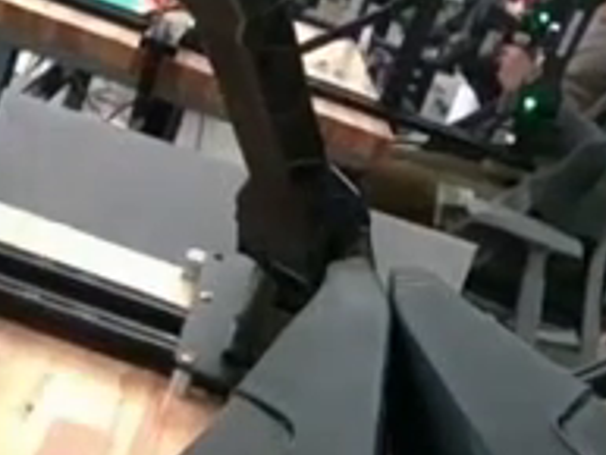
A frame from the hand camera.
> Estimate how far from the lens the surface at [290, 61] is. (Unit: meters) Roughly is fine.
0.5 m
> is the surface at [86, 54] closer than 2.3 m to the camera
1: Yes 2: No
1
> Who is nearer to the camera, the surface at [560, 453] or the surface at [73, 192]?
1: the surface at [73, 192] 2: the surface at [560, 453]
2
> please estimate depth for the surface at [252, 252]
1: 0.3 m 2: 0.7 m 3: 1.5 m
2
